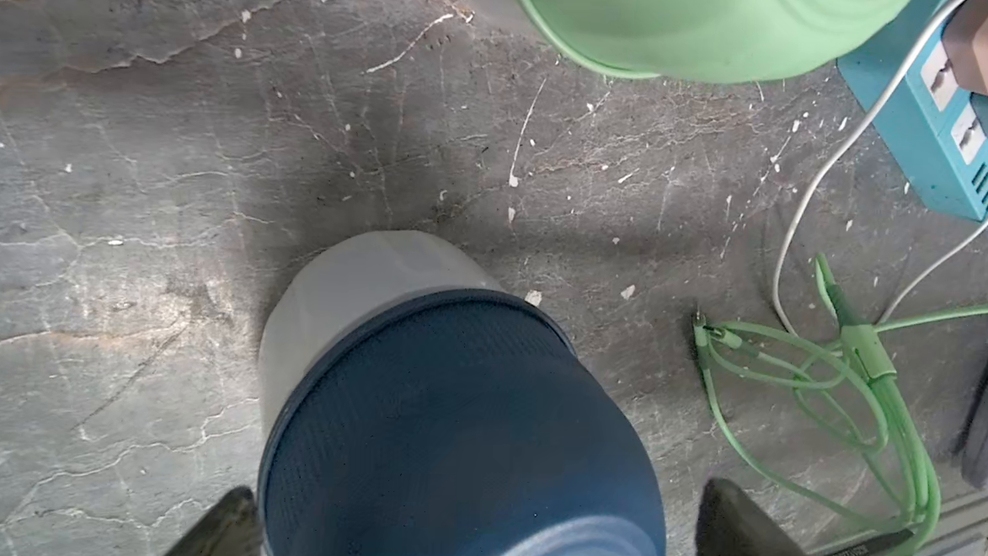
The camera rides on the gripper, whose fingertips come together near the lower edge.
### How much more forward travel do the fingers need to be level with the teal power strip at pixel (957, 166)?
About 21 centimeters along the axis.

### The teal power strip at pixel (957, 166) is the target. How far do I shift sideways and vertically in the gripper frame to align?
Aligning the claw with the teal power strip at pixel (957, 166) in the gripper's own frame takes 25 centimeters right and 3 centimeters down.

